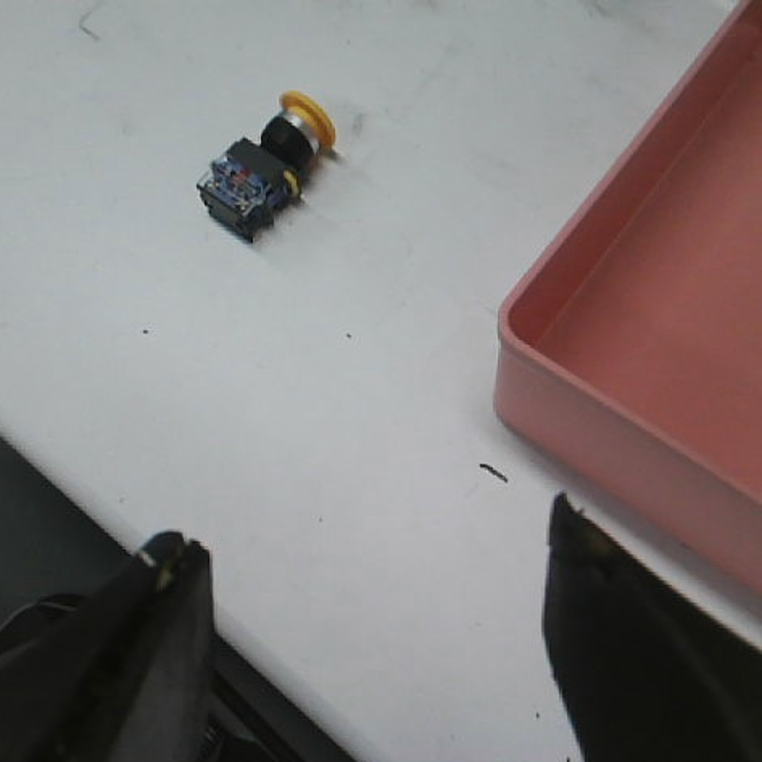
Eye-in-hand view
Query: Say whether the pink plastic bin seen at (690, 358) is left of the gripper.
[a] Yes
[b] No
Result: b
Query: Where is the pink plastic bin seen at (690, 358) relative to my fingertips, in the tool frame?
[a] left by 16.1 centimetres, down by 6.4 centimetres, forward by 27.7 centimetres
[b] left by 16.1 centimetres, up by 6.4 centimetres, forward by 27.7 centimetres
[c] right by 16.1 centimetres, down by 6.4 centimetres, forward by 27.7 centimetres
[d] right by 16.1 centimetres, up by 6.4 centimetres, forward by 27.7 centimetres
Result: c
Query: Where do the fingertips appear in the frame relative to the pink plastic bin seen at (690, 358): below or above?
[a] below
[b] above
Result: a
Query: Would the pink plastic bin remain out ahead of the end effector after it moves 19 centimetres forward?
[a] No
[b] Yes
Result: b
